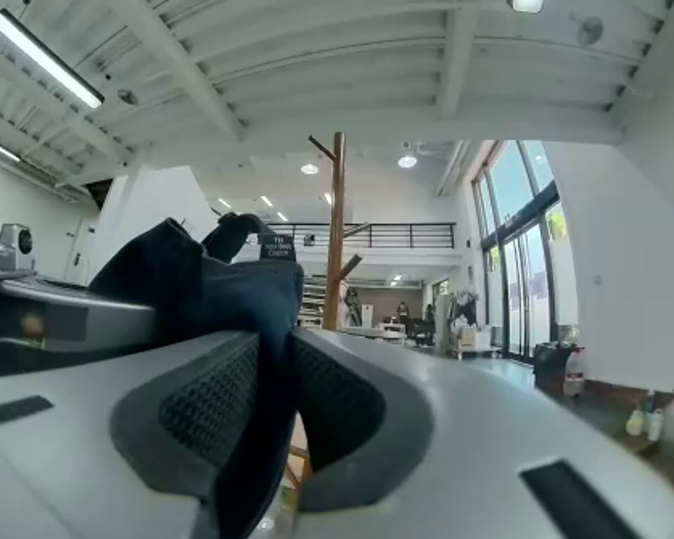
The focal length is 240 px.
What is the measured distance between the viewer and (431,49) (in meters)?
1.286

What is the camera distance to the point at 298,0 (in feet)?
3.005

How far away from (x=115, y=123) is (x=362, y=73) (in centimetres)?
291.7

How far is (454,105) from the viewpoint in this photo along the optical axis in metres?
1.609

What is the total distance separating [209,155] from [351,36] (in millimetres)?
1860

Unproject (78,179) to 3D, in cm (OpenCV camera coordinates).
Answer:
(-466.2, -144.4, 263.1)

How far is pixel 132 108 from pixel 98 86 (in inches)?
17.69

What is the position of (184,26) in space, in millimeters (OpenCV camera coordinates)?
(-970, -1664, 924)

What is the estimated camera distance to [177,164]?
2.352 meters

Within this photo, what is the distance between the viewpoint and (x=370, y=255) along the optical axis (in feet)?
23.102

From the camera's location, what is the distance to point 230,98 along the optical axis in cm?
169.7

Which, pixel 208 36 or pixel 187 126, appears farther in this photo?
pixel 187 126

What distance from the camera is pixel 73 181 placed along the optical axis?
2647 millimetres

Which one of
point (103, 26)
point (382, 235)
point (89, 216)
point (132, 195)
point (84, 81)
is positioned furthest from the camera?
point (382, 235)

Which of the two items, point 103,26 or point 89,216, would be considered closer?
point 103,26

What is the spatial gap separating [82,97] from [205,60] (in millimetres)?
1211

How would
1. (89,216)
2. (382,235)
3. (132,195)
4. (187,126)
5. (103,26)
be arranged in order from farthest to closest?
1. (382,235)
2. (89,216)
3. (132,195)
4. (187,126)
5. (103,26)

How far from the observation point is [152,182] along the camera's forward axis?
2.585 m

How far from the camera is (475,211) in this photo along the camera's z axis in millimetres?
6014

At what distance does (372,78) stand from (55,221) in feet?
21.034

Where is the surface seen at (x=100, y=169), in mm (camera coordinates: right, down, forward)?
(-3687, -1443, 2454)

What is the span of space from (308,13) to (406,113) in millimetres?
1149

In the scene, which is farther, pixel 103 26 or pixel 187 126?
pixel 187 126
